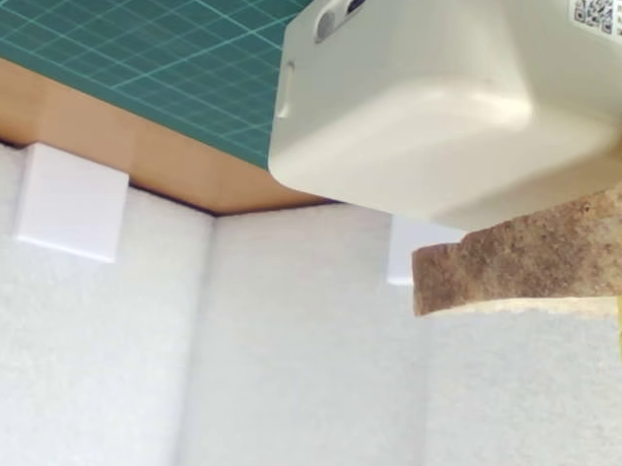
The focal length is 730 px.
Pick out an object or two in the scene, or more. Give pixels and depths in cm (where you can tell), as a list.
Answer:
- block (456,78): 20.1 cm
- bread (589,246)

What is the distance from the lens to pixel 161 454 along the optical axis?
0.551 m

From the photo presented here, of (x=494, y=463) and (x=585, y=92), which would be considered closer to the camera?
(x=585, y=92)

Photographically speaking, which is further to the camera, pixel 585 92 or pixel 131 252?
pixel 131 252

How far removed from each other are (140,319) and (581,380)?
0.308 metres

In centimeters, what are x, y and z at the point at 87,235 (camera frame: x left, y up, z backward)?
(15.6, -0.2, -49.9)

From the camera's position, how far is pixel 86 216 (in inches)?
19.64

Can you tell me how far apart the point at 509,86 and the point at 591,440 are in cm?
23.2

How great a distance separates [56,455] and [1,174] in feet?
0.638

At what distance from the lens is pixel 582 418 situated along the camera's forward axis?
14.87 inches

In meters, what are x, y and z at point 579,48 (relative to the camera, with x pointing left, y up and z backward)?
(-0.075, 0.052, -0.217)

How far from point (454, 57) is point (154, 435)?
430 mm

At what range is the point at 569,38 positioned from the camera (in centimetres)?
21.6

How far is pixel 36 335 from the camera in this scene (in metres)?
0.479

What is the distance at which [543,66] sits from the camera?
0.691 feet

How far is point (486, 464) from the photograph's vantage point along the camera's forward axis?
0.403 meters

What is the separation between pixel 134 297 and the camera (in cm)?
54.1
